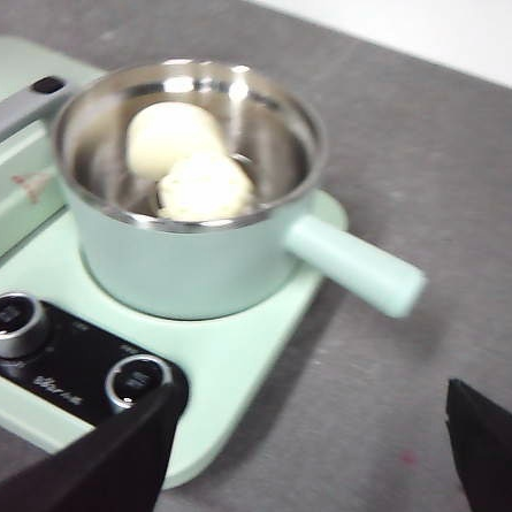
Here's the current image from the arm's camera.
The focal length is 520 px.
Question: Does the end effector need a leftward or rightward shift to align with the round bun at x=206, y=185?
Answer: Should be left.

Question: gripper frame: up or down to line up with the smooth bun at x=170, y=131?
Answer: Move up.

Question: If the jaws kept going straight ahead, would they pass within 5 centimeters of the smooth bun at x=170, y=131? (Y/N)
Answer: N

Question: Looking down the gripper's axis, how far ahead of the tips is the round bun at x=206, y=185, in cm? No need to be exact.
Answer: Close to 21 centimeters.

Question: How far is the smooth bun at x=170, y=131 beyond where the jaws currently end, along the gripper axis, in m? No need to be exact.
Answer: That'd be 0.24 meters.

